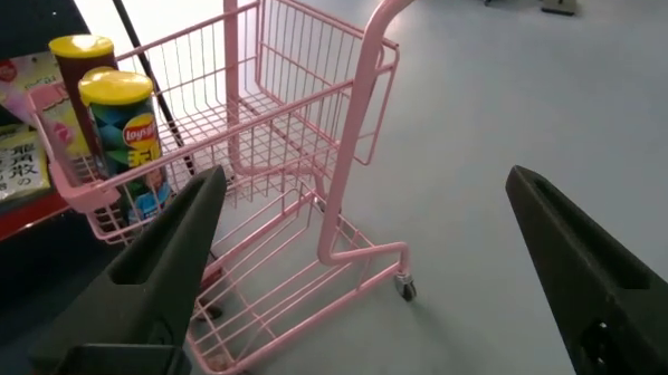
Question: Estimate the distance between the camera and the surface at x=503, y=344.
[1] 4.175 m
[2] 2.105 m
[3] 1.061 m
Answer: 3

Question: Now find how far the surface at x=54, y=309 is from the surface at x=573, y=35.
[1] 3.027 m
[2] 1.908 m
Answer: 1

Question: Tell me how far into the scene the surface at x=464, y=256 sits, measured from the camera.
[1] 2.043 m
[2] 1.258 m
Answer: 2

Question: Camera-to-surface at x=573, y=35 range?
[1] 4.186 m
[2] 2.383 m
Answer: 2

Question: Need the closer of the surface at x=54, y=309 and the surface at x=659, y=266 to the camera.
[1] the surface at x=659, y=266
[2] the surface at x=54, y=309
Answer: 2

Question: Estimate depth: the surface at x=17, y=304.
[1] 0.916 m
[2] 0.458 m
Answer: 1

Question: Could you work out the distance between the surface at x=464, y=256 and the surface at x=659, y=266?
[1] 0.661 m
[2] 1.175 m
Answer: 1

